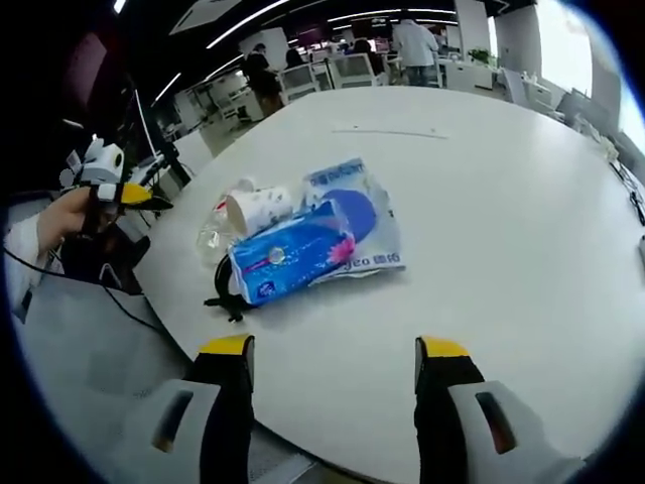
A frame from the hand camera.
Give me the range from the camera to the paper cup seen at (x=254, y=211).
Somewhere near 10.0 inches.
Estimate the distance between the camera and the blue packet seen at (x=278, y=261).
Its depth is about 8.8 inches.
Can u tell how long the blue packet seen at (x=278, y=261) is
Around 5.4 inches long.
